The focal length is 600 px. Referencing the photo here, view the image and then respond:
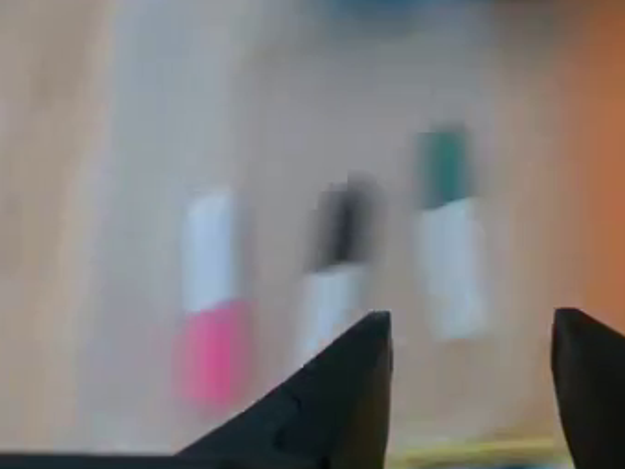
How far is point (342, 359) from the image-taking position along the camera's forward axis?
83 mm

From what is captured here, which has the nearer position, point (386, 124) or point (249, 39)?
point (386, 124)

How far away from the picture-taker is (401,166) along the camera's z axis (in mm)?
243

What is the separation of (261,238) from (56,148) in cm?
11.6

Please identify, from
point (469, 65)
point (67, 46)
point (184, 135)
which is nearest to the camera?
point (469, 65)

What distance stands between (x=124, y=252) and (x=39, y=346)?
5.1cm

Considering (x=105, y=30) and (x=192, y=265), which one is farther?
(x=105, y=30)

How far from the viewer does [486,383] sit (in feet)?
0.681

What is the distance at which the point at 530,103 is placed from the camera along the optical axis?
0.775ft

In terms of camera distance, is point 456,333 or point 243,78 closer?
point 456,333

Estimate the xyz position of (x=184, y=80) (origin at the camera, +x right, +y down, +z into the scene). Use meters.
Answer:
(-0.058, -0.072, 0.291)

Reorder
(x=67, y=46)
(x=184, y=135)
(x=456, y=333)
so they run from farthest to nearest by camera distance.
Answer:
1. (x=67, y=46)
2. (x=184, y=135)
3. (x=456, y=333)

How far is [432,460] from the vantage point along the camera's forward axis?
206mm

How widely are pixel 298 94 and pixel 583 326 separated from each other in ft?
0.656

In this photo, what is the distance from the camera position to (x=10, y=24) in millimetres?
335

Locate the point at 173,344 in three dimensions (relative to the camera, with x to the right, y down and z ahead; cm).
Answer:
(-5.4, 4.4, 25.0)

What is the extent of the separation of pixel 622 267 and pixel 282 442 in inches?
7.29

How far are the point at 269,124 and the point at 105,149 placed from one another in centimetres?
7.9

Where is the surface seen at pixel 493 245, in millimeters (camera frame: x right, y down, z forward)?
(70, 4, 223)

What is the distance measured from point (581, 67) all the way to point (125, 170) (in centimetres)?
20.5

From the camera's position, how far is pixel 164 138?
28.3 cm

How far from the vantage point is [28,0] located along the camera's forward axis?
1.104 ft

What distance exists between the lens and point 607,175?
217 mm
